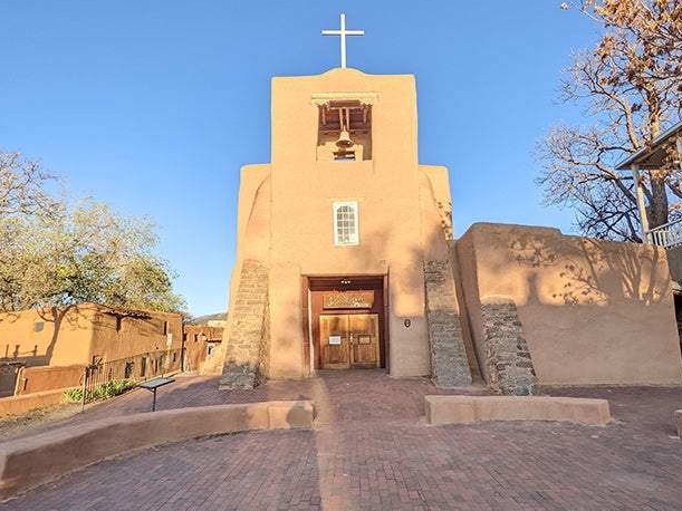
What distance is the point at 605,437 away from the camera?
6895 mm

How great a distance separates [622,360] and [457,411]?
24.3ft

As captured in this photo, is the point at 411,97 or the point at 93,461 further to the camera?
the point at 411,97

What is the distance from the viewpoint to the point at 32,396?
1313cm

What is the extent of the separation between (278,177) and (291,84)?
12.4ft

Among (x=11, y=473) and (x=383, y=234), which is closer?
(x=11, y=473)

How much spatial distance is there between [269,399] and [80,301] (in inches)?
701

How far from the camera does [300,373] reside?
14277mm

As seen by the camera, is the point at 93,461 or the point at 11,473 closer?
the point at 11,473

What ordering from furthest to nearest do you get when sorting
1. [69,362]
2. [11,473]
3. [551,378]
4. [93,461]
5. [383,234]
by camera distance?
[69,362] > [383,234] > [551,378] > [93,461] > [11,473]

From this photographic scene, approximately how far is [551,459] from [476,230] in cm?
819

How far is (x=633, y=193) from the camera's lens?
70.5 ft

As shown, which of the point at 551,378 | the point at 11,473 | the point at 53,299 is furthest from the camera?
the point at 53,299

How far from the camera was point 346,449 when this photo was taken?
688 centimetres

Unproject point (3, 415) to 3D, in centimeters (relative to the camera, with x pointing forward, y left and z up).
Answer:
(1222, 899, -427)

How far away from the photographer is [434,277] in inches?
574

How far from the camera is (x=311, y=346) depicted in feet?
51.1

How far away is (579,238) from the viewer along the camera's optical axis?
13.3m

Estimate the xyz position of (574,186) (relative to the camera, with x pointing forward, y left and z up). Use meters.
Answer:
(21.86, -12.21, 3.60)

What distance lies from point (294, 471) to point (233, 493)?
96cm

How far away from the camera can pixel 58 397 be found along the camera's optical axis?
14.2 m

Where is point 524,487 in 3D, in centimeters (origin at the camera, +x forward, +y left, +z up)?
(489, -210, -264)

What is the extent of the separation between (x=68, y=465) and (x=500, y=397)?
723 cm
